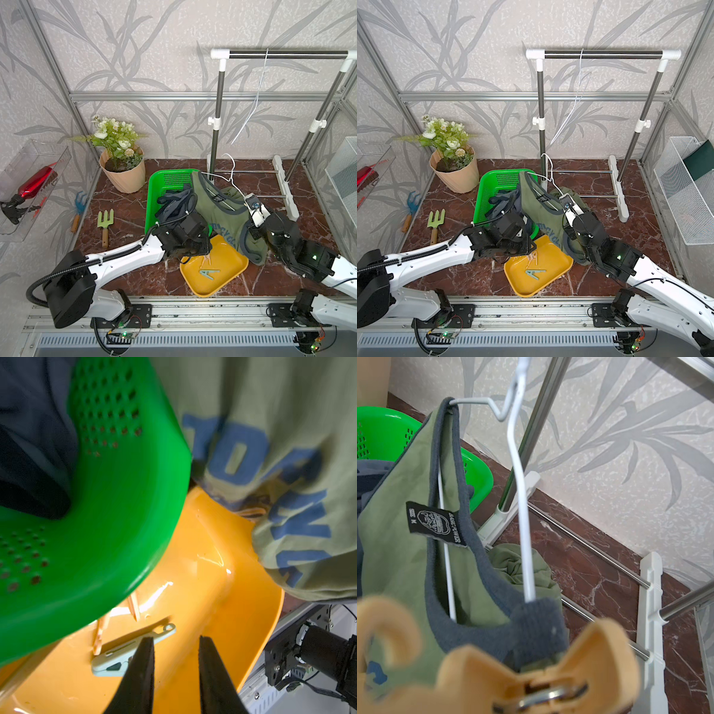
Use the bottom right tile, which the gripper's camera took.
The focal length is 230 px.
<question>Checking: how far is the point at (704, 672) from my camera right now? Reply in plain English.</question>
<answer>Around 495mm.</answer>
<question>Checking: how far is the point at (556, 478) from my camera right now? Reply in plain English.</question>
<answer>Around 632mm.</answer>
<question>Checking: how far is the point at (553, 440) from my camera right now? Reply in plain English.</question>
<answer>Around 578mm.</answer>
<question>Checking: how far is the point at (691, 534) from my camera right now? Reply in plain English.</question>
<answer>Around 588mm.</answer>
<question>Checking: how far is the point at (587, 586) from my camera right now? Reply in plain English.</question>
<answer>Around 497mm.</answer>
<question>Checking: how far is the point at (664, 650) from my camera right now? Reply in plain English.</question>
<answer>Around 474mm.</answer>
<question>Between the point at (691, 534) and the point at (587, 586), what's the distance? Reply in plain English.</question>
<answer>My estimate is 323mm.</answer>
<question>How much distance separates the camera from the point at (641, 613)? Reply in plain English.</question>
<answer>I'd say 487mm.</answer>
